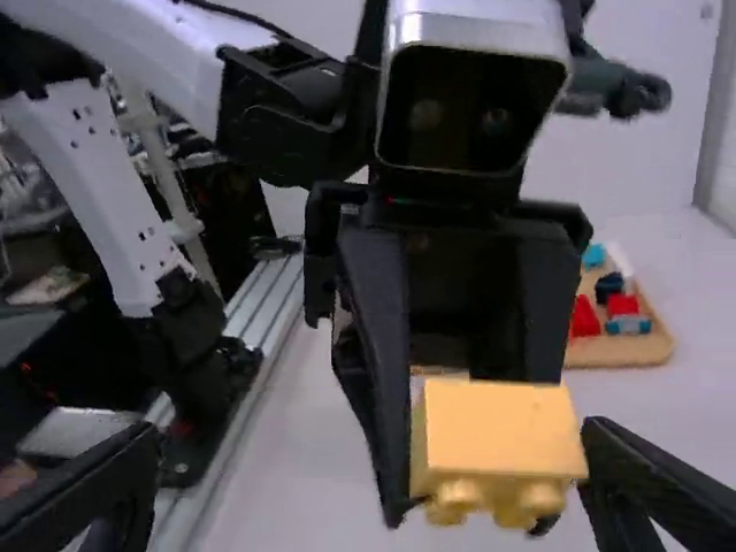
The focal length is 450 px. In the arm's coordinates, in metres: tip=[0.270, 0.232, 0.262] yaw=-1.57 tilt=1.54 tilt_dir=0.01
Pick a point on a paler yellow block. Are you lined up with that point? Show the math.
Paler yellow block: at (497, 447)
Where the gripper would land, going straight down: (387, 491)
Offset right in the picture ≈ 0.025 m
Offset up in the picture ≈ -0.005 m (measured parallel to the ground, though from here the point appears above the landing spot)
Picture right, in the arm's axes = (cos(yaw), sin(yaw)) = (cos(-1.57), sin(-1.57)) = (0.001, -1.000)
Picture up, in the arm's axes = (-sin(yaw), cos(yaw)) = (1.000, 0.001)
Move = offset right × picture right + offset up × picture up = 0.025 × (0.001, -1.000) + (-0.005) × (1.000, 0.001) = (-0.005, -0.025) m
Target = tip + move = (0.270, 0.232) + (-0.005, -0.025) = (0.265, 0.207) m
Distance to move = √((-0.005)² + (-0.025)²) = 0.025 m
Lined up (within 0.02 m)? 0.025 ≥ 0.02, so no
